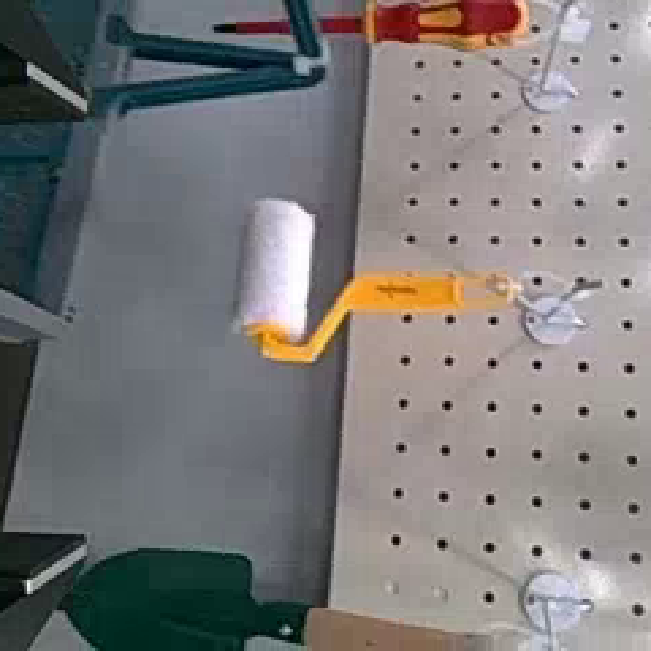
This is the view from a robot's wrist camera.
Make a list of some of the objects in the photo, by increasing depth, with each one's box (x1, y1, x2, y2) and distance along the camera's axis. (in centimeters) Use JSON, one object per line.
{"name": "yellow paint roller", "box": [236, 198, 521, 363], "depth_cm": 31.5}
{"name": "yellow handled tool", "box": [244, 274, 515, 363], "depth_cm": 33.6}
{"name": "metal pegboard hook", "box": [521, 570, 594, 651], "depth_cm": 34.7}
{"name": "metal pegboard hook", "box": [515, 271, 602, 347], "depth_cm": 38.6}
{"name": "metal pegboard hook", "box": [521, 0, 591, 114], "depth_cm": 42.8}

